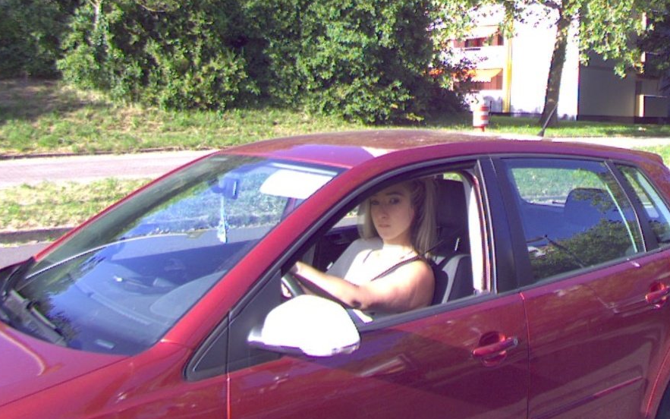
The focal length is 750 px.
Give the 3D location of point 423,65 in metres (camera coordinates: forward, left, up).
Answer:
(23.67, -2.85, 4.41)

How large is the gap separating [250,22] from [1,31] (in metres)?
6.37

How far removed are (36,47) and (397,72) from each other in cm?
1008

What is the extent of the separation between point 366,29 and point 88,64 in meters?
7.92

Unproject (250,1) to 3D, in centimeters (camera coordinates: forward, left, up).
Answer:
(2179, 244, 583)

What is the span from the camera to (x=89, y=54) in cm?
1905

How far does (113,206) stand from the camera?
3055 millimetres

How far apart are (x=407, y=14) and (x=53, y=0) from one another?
1013 centimetres

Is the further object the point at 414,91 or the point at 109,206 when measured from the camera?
the point at 414,91

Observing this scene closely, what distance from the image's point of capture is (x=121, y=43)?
66.1ft

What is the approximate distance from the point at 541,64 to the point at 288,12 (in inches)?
1067

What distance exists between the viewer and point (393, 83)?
73.6 feet

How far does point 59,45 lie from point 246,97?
16.1 ft

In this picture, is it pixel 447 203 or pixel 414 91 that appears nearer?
pixel 447 203

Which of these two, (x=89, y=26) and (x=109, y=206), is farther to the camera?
(x=89, y=26)

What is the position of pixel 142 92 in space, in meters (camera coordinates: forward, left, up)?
(19.92, 4.94, 2.95)

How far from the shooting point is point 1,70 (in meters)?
19.7

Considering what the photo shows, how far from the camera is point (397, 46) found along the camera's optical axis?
2329 centimetres

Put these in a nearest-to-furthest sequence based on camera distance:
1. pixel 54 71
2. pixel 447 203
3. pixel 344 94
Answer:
1. pixel 447 203
2. pixel 54 71
3. pixel 344 94

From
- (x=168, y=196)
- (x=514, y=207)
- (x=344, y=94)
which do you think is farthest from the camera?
(x=344, y=94)

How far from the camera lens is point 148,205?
3130 millimetres

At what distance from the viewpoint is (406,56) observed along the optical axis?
76.2 ft

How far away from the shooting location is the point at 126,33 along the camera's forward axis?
66.3 ft
